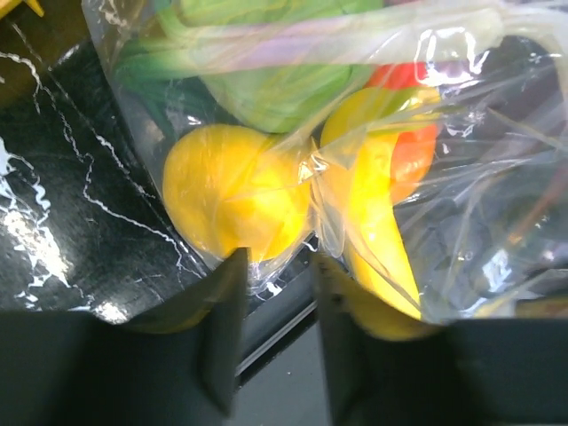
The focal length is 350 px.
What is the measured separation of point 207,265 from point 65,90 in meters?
0.13

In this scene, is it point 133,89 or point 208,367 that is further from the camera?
point 133,89

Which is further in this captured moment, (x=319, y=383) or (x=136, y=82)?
(x=319, y=383)

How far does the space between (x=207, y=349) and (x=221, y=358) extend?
0.075ft

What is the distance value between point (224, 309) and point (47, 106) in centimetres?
14.9

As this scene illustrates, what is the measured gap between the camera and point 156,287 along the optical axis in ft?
0.71

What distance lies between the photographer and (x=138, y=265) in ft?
0.69

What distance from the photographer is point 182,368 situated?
0.232ft

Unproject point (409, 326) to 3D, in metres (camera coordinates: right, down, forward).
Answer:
(0.026, 0.023, 0.073)

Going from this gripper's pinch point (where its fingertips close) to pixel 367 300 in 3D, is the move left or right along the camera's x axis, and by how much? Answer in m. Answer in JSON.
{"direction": "right", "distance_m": 0.024}

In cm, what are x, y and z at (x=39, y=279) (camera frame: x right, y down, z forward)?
(-13.6, 3.5, 19.0)

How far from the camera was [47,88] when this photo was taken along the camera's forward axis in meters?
0.17

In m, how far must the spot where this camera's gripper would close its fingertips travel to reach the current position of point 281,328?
0.13

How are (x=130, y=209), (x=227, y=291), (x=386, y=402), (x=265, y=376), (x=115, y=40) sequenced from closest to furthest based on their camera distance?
(x=386, y=402)
(x=227, y=291)
(x=115, y=40)
(x=130, y=209)
(x=265, y=376)

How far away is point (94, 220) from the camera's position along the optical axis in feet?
0.64

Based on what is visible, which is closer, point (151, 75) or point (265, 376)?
point (151, 75)

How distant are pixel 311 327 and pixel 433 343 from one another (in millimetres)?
244

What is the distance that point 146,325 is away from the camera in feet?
0.23

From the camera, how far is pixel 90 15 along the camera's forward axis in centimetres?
17.6

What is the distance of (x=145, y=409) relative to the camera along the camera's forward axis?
60 mm

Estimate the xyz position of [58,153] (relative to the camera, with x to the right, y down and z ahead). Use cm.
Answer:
(-12.1, -3.3, 18.2)

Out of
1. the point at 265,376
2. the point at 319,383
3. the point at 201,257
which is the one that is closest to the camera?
the point at 201,257

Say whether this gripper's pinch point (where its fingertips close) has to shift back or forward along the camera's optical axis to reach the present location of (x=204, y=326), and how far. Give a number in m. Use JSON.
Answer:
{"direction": "back", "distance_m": 0.063}

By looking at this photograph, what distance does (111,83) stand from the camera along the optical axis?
0.19 meters

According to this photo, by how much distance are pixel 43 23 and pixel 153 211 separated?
108 mm

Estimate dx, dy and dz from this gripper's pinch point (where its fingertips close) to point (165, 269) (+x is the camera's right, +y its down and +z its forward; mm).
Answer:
(-74, 14, 69)
